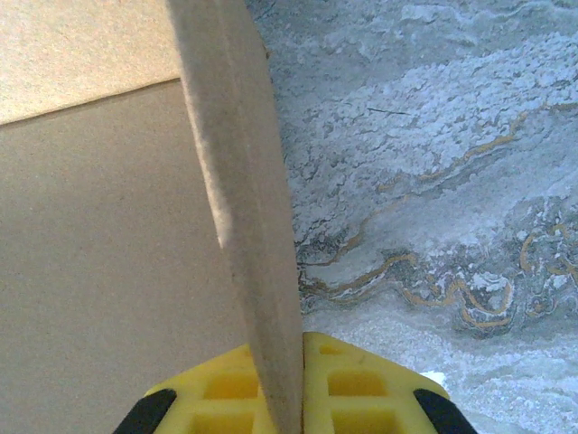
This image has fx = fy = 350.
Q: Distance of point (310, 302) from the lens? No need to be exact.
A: Looks like 0.13 meters.
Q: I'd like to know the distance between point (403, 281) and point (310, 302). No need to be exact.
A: 0.04 meters
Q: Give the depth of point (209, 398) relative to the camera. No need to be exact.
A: About 0.07 meters.
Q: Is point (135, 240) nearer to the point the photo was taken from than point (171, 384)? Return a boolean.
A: false
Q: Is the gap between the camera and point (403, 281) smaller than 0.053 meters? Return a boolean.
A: false
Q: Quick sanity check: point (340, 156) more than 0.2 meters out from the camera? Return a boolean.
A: false
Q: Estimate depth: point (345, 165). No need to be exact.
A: About 0.13 meters from the camera.
